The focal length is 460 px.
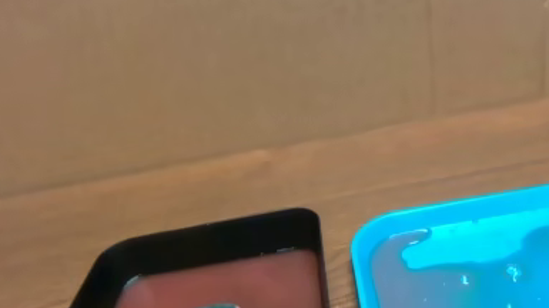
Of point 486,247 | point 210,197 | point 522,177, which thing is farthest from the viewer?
point 210,197

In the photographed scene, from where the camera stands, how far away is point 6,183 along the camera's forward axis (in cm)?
68.3

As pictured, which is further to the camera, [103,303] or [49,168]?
[49,168]

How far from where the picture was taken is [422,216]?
0.392 metres

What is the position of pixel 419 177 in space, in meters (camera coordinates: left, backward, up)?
(-0.154, -0.476, -0.025)

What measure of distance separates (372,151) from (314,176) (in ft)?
0.268

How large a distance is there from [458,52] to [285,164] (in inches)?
10.31

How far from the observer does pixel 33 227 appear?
1.868ft

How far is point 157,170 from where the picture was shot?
0.647 meters

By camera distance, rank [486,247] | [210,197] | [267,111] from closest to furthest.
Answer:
[486,247], [210,197], [267,111]

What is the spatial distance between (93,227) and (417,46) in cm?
44.1

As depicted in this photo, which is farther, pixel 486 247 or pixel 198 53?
pixel 198 53

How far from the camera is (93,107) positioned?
632mm

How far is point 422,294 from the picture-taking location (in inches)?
12.61

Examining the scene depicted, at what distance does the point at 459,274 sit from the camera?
0.329 metres

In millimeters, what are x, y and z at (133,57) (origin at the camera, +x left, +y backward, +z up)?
(172, -604, 117)

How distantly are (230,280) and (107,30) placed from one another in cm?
36.4

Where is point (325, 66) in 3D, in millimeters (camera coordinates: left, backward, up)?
(-67, -594, 110)

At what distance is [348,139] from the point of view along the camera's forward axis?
0.604 meters

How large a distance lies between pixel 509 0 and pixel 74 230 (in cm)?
58.0

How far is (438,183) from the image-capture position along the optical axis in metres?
0.456

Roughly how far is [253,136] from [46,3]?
0.939 feet

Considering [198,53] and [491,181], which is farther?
[198,53]
